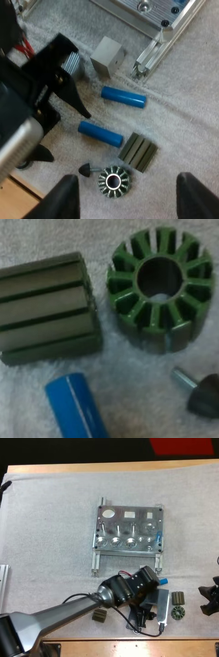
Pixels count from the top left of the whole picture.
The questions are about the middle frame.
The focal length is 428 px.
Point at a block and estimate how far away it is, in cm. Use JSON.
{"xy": [39, 308], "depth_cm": 16.3}
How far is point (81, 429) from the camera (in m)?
0.17
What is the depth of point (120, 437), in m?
0.19
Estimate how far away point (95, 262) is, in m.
0.20
